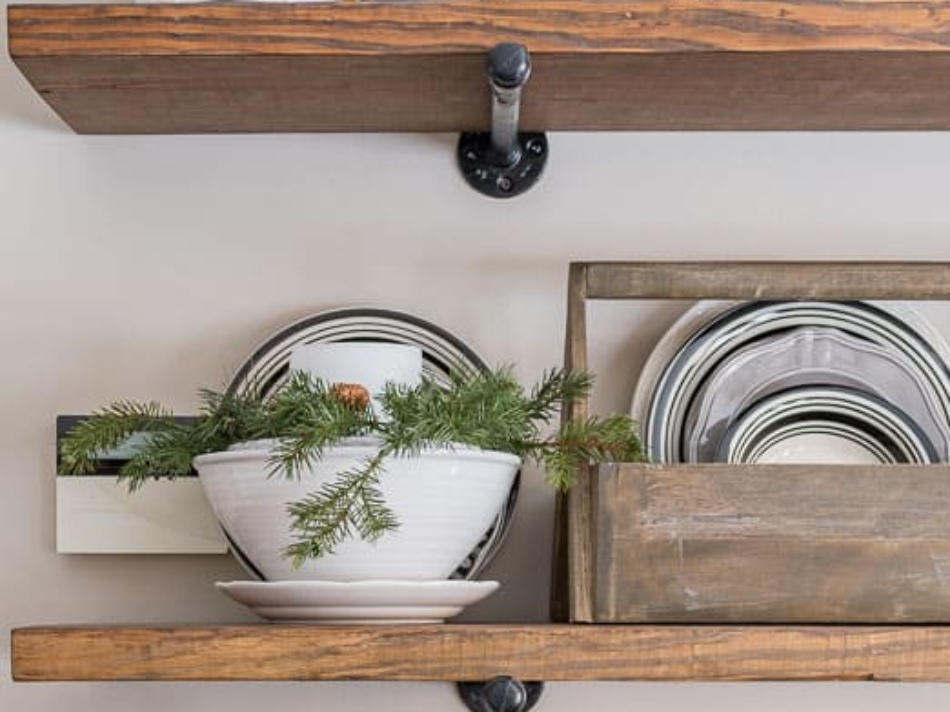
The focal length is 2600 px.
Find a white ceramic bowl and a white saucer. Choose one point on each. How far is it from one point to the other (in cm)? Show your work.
White ceramic bowl: at (406, 485), depth ~ 200.9 cm
White saucer: at (357, 600), depth ~ 201.1 cm
Offset across the image ~ 9.7 cm
Depth offset = 201.1 - 200.9 = 0.2 cm
Total distance = sqrt(offset across the image**2 + depth offset**2) = sqrt(9.7**2 + 0.2**2) = 9.7 cm
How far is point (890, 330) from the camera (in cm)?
224.7
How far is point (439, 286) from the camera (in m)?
2.289
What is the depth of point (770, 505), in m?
2.019
